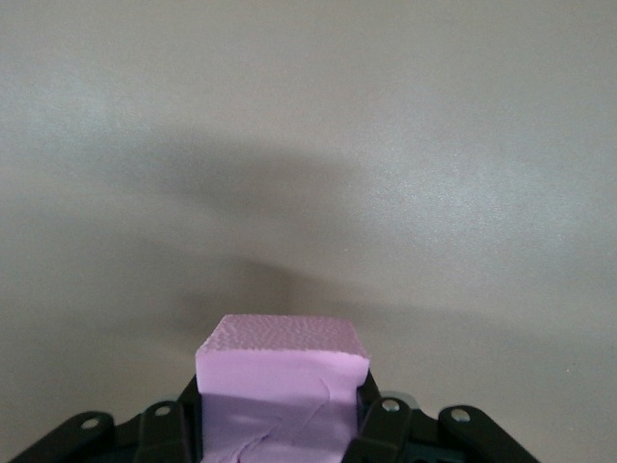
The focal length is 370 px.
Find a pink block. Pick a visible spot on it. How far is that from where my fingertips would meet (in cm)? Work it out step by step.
Where the fingertips would meet: pixel (286, 369), depth ~ 16.4 cm
Pink block: pixel (280, 378), depth ~ 12.5 cm
Ahead = object depth - fingertip depth = 12.5 - 16.4 = -3.9 cm
Right of the fingertips ~ 0.0 cm
Down from the fingertips ~ -1.1 cm
Straight-line distance = sqrt(ahead**2 + right**2 + down**2) = sqrt((-3.9)**2 + 0.0**2 + (-1.1)**2) = 4.1 cm
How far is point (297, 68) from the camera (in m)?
0.233
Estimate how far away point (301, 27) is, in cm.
23.0
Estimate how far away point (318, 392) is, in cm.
12.6
